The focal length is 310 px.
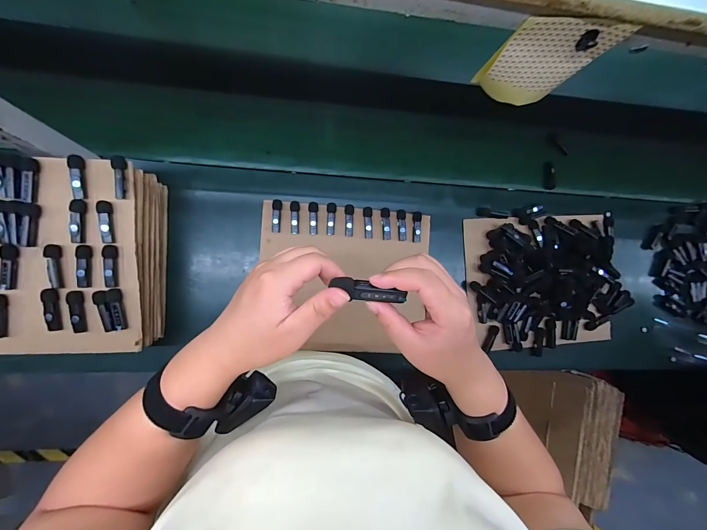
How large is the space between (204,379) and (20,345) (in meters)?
0.463

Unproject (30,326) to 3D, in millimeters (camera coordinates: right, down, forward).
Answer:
(-489, 93, 473)

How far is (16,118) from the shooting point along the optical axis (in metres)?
0.410

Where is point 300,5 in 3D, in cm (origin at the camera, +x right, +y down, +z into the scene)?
(-10.9, -53.7, 64.7)

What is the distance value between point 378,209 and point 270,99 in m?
0.372

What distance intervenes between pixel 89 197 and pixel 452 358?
0.560 metres

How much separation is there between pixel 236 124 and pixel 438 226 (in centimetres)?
50.9

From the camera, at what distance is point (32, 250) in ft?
1.551

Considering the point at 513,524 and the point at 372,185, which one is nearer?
the point at 513,524

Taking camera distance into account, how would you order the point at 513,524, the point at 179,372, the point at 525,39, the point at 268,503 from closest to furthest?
the point at 268,503, the point at 513,524, the point at 179,372, the point at 525,39

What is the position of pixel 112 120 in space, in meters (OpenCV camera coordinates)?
(-0.434, -0.261, 0.562)

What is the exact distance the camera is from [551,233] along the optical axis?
0.703 metres

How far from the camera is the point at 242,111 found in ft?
2.334

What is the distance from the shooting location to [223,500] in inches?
7.65

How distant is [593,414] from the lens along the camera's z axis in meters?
0.784

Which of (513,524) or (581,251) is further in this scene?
(581,251)

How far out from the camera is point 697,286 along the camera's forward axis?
2.441 feet

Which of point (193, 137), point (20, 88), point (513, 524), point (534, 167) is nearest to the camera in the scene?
point (513, 524)

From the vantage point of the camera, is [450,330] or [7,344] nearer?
[450,330]

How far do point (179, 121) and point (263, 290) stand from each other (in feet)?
1.955

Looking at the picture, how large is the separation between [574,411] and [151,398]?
95.1cm

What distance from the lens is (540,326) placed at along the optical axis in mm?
694

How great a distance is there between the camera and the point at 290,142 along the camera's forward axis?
755 mm
